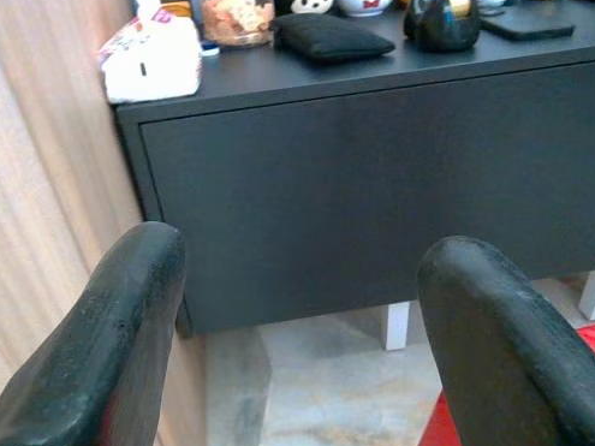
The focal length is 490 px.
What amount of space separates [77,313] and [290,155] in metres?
0.506

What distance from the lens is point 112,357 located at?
0.196ft

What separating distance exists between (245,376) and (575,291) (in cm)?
68.1

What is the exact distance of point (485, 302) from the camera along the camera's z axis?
0.262 feet

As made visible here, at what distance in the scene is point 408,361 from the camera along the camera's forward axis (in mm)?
918

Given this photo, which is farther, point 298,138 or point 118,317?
point 298,138

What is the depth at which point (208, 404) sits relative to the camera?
85.8 centimetres

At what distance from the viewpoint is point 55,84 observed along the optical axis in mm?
361

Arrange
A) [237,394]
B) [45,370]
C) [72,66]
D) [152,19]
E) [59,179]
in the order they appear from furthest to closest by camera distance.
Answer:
[237,394]
[152,19]
[72,66]
[59,179]
[45,370]

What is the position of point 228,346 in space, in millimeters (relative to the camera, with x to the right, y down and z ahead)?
(-142, 250, 970)

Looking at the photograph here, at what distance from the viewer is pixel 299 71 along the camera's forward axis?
1.867 ft

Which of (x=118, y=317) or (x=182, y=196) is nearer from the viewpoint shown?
(x=118, y=317)

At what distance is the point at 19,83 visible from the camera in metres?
0.312

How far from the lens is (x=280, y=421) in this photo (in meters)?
0.827

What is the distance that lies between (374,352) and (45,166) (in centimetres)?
73.7

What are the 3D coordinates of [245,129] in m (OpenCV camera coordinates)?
(-0.059, -0.103, 0.536)

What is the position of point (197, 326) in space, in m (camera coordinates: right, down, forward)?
(-0.144, 0.146, 0.678)

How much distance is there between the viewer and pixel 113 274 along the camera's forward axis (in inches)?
3.01

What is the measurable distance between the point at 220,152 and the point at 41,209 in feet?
0.730

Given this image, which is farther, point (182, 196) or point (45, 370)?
point (182, 196)

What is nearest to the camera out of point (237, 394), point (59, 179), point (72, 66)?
point (59, 179)

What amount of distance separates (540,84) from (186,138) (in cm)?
40.8

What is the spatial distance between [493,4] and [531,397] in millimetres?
811
